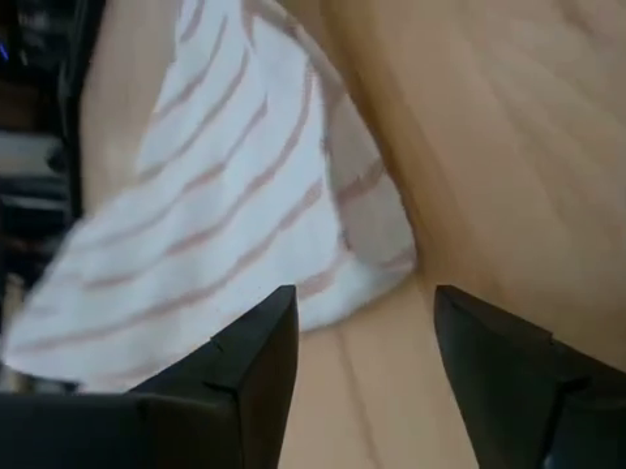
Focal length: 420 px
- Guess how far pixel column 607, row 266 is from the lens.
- 90 millimeters
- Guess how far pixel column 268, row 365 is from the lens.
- 75 millimeters
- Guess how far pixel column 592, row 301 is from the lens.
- 92 millimeters
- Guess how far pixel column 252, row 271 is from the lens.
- 210 millimeters
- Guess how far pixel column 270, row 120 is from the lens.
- 200 millimeters
